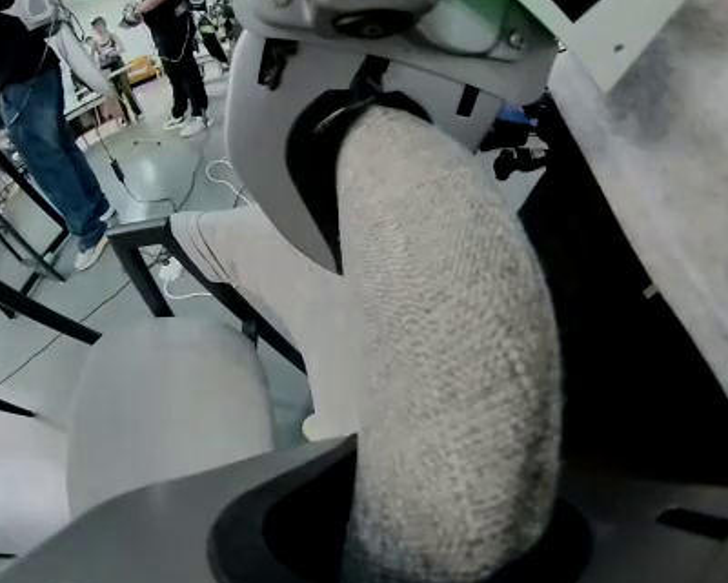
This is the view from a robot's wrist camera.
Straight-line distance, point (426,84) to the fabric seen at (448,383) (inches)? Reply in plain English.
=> distance from point (426,84) to the fabric seen at (448,383) is roughly 3.4 inches
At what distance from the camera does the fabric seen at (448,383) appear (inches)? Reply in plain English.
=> The picture puts the fabric seen at (448,383) at a depth of 2.3 inches.
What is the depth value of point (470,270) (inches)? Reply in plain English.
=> The scene depth at point (470,270) is 2.4 inches.
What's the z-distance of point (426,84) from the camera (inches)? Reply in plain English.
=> Point (426,84) lies at roughly 2.8 inches from the camera.
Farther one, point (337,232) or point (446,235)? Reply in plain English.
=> Of point (337,232) and point (446,235), the more remote from the camera is point (337,232).
